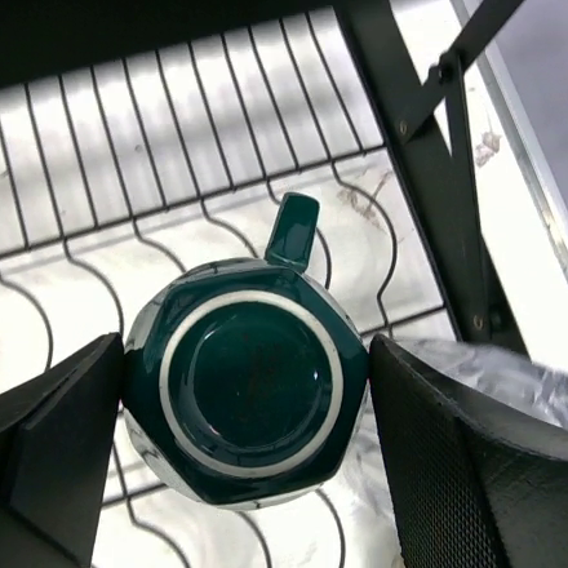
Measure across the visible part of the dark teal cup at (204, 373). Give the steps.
Real size ≈ 6.2 cm
Opposite edges: (122, 401), (352, 325)
Apparent size = √((352 − 122)² + (401 − 325)²) = 242 px
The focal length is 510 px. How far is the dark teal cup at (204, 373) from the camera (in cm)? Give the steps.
Depth = focal length × real size ÷ apparent size = 510 × 6.2 ÷ 242 = 13.1 cm
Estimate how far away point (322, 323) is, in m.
0.127
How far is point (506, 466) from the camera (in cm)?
6.7
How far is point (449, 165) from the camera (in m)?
0.217
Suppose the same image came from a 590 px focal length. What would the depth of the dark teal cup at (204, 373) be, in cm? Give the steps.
Depth = focal length × real size ÷ apparent size = 590 × 6.2 ÷ 242 = 15.1 cm
